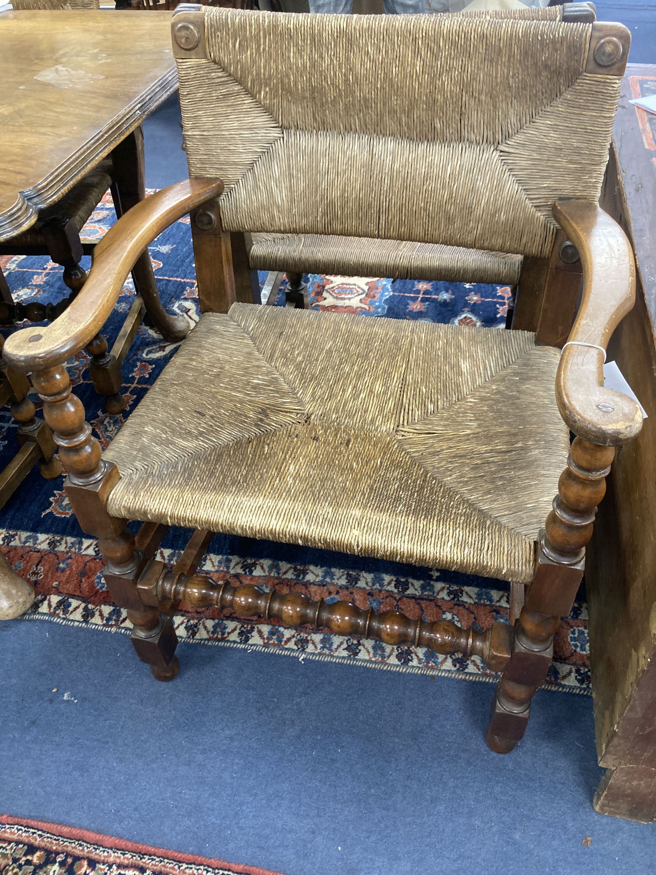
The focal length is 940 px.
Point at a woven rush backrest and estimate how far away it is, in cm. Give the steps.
Location: (394, 122)
Endpoints: (184, 109), (607, 140)
Size in pixels = sqrt((607 - 184)**2 + (140 - 109)**2) = 424 px
True size ~ 58.5 cm
Distance from the camera = focal length * true size / size in pixels = 940 * 58.5 / 424 = 129.7 cm
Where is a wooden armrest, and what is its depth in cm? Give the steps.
Location: (596, 325)
Endpoints: (594, 203), (597, 443)
Size in pixels = sqrt((597 - 594)**2 + (443 - 203)**2) = 240 px
True size ~ 26.9 cm
Distance from the camera = focal length * true size / size in pixels = 940 * 26.9 / 240 = 105.4 cm
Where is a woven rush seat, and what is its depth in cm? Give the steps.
Location: (353, 437)
Endpoints: (125, 426), (566, 450)
Size in pixels = sqrt((566 - 125)**2 + (450 - 426)**2) = 442 px
True size ~ 57.0 cm
Distance from the camera = focal length * true size / size in pixels = 940 * 57.0 / 442 = 121.2 cm
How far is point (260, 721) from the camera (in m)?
1.367
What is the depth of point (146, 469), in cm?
118.3
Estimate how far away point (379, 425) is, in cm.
123.5
